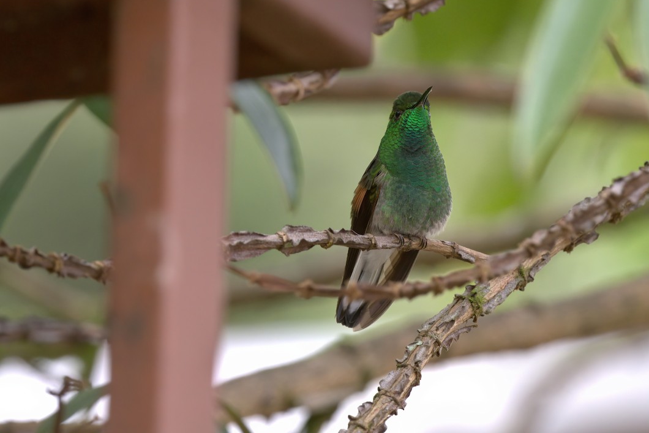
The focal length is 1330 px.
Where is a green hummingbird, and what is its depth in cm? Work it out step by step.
Pixel: (396, 204)
Opposite edges: (356, 330), (429, 87)
Span in pixels = sqrt((429 - 356)^2 + (330 - 87)^2) = 254 px
Physical span ≈ 9.9 cm
Depth = focal length * physical span / span in pixels = 1330 * 9.9 / 254 = 51.8 cm
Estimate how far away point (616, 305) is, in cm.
57.0
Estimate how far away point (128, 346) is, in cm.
27.5
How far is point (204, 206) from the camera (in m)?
0.279
